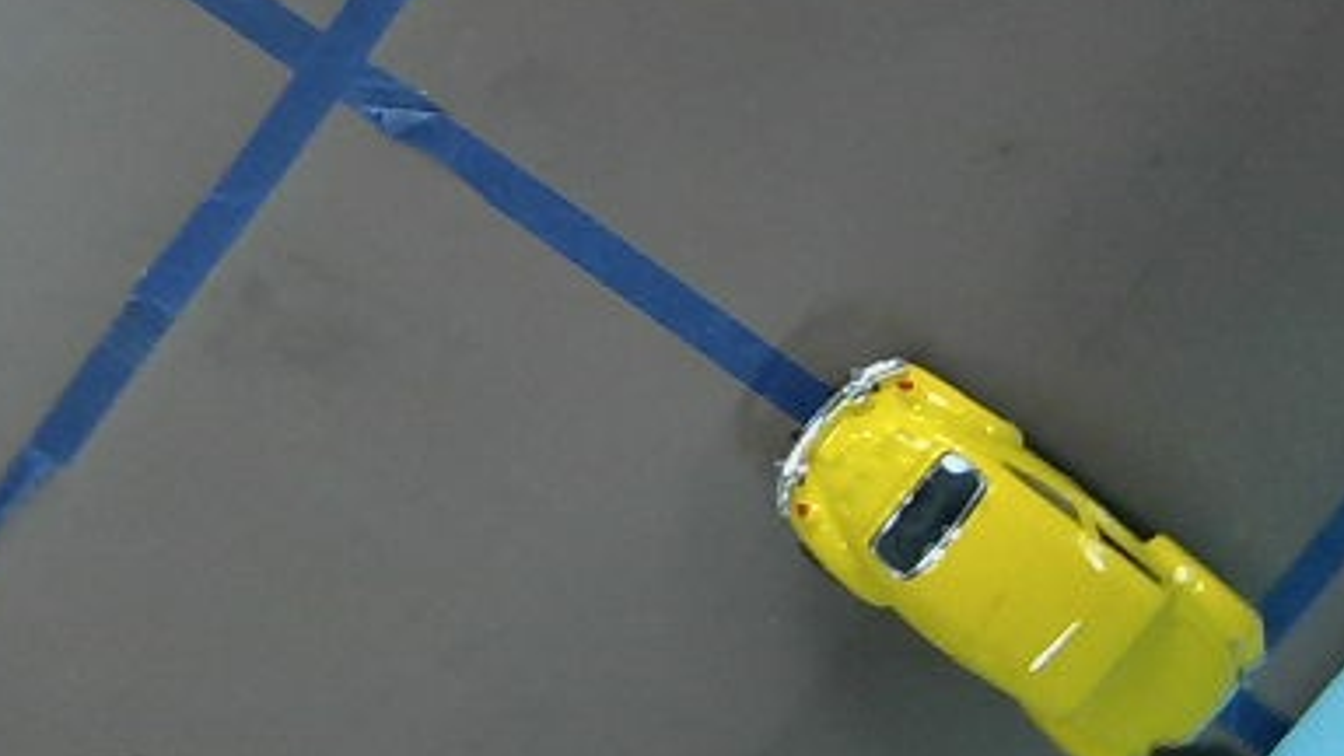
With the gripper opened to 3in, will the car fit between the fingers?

Yep

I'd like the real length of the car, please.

~3.9in

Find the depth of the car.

~12.6in

